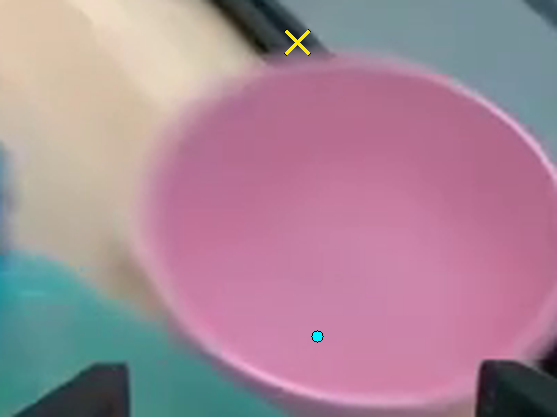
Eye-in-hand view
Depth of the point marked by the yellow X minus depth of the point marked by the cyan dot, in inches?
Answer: Looks like 4.0 inches.
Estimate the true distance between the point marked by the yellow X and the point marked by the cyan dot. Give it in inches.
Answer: About 6.5 inches.
